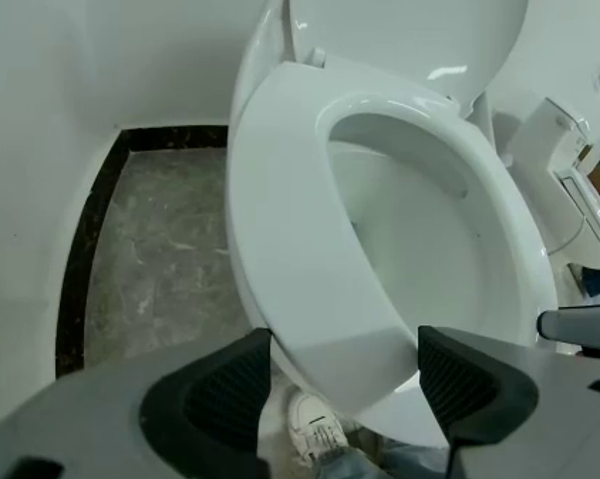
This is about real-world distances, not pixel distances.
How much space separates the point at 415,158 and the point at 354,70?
0.550ft

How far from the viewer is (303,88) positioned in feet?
0.645

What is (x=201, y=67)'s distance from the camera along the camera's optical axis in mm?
489

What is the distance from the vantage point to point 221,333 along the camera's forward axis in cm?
47.0

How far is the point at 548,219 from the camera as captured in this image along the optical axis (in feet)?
1.675

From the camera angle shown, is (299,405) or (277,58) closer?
(277,58)

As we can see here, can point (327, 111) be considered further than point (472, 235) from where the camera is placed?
No

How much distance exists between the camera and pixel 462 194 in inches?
10.85

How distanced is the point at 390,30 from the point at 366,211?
0.314 metres

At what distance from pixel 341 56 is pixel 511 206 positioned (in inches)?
12.20

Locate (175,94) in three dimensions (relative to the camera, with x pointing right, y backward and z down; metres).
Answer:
(-0.391, -0.544, -0.418)

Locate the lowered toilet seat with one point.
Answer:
(290,246)

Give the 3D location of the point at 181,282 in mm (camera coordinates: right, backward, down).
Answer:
(-289, -509, 104)

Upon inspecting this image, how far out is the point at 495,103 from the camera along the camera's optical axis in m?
0.588

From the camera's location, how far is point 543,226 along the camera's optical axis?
54.2 centimetres

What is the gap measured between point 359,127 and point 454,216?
0.213 m

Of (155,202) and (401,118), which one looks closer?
(401,118)

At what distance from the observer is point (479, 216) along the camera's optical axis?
24.2 cm
